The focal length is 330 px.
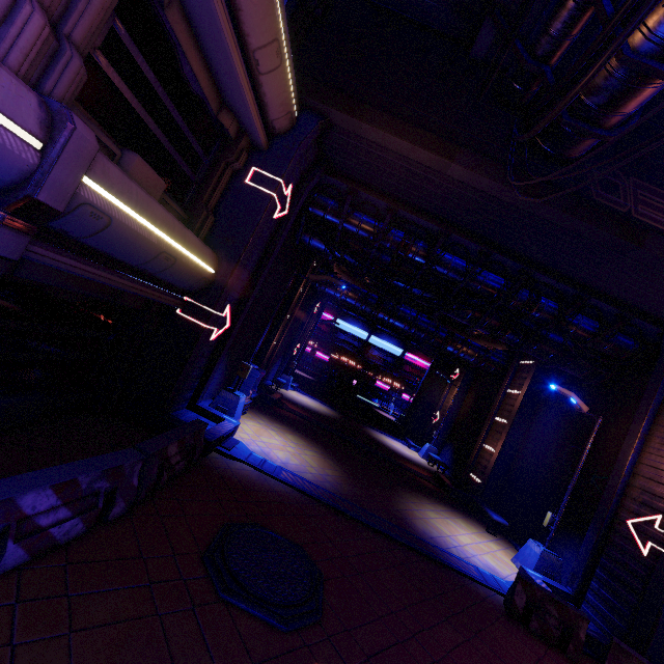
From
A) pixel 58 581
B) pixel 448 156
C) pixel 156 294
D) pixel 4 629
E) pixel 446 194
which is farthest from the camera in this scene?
pixel 446 194

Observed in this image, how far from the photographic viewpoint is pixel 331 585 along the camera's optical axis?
5.82m

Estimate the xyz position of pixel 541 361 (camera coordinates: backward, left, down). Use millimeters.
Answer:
(-14203, -8944, 1265)

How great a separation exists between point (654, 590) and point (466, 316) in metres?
9.03

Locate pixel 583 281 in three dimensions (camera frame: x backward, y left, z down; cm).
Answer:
(-1065, -807, -161)

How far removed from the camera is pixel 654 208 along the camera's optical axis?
326 inches

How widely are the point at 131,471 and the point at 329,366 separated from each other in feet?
177

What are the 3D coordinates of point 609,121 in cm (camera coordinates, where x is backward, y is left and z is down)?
(-704, -588, -445)

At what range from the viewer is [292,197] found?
35.2 ft

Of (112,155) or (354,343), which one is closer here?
(112,155)

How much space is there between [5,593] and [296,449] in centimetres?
916

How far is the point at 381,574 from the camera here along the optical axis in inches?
272

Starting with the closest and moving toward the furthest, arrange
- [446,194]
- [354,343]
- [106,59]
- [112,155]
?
1. [106,59]
2. [112,155]
3. [446,194]
4. [354,343]

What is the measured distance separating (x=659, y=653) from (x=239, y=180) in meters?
15.2

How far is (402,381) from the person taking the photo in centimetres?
5766

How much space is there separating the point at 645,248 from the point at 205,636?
37.5 ft

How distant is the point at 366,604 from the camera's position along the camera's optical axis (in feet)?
19.0

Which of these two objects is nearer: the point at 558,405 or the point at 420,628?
the point at 420,628

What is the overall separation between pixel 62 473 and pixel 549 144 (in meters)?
11.4

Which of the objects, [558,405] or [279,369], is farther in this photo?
[279,369]

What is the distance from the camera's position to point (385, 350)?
44.2m

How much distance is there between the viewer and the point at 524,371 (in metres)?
18.1

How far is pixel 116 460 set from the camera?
483cm
